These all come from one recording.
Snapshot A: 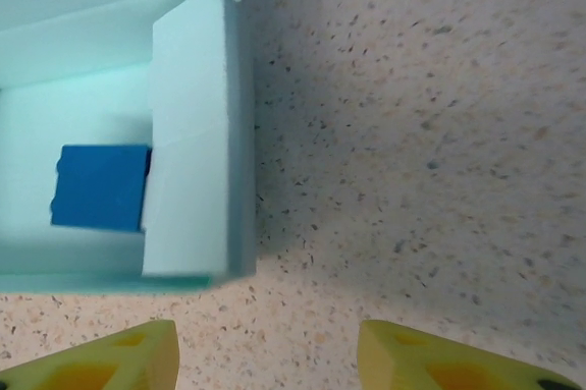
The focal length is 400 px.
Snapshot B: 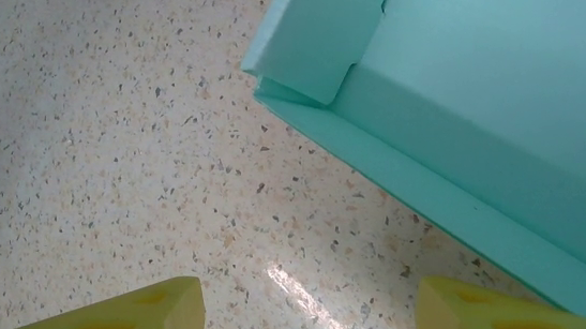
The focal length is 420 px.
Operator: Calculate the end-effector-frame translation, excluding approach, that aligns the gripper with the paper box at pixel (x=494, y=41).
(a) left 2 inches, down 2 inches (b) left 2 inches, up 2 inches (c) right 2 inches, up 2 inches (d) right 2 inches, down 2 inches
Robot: c
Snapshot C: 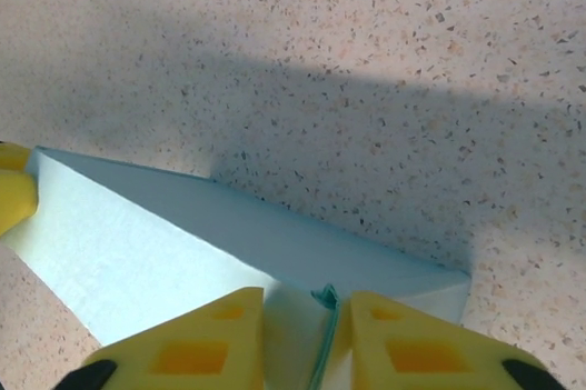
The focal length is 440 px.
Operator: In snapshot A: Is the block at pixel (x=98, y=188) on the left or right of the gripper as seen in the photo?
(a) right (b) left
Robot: b
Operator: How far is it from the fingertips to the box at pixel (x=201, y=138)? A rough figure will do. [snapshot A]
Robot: 3 inches
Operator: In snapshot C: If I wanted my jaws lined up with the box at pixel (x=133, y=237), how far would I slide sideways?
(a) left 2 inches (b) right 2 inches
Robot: a
